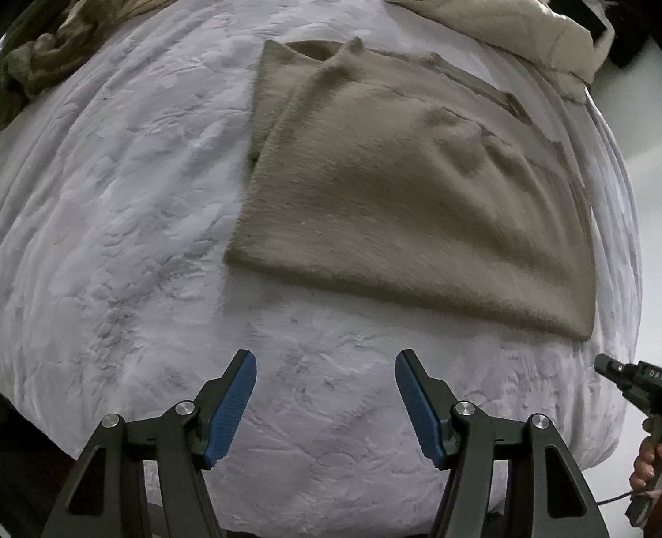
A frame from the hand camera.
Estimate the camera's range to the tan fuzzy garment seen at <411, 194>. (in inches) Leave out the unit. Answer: 7.8
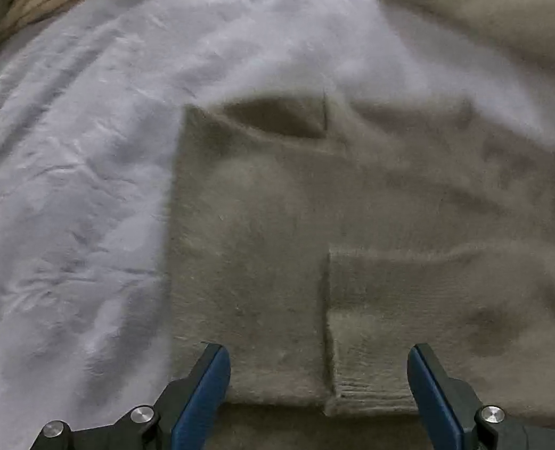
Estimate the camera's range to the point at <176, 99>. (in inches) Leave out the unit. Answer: 8.5
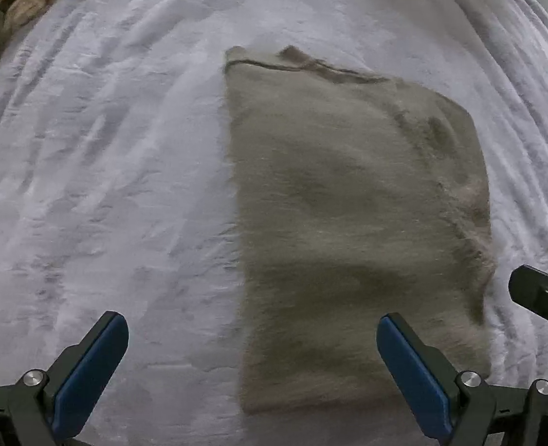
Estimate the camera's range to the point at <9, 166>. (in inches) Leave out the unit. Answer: 10.6
